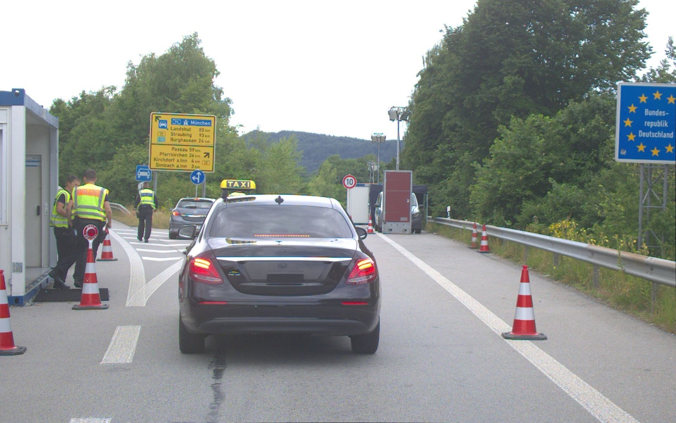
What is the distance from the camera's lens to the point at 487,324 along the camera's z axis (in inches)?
555

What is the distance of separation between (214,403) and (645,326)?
7147 millimetres

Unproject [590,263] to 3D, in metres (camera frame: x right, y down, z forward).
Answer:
(4.50, 0.99, 21.32)

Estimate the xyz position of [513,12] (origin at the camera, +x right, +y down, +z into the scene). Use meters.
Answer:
(7.47, -8.13, 50.78)

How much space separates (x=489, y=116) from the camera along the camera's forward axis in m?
52.8

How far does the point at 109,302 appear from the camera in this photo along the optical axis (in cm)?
1532

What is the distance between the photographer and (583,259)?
21347mm

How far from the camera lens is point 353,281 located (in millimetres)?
10135

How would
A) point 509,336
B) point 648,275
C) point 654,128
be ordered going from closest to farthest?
point 509,336 < point 648,275 < point 654,128

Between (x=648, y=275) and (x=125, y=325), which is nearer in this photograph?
(x=125, y=325)

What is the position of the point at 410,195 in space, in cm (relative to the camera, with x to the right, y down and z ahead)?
(314, -48, 5113)

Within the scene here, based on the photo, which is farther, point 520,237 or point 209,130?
point 209,130

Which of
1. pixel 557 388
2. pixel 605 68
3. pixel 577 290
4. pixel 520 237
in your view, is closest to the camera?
pixel 557 388

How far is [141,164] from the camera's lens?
7370cm

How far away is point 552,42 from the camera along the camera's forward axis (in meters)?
50.6

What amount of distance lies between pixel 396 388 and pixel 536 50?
139 ft

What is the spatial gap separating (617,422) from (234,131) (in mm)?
67621

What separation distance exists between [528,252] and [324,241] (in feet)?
62.9

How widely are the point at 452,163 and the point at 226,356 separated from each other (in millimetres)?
57203

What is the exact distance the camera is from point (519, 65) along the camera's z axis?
50.3 meters

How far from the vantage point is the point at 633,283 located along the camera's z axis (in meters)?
17.0

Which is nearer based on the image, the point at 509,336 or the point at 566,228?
the point at 509,336

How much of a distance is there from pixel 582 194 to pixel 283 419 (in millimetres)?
22967
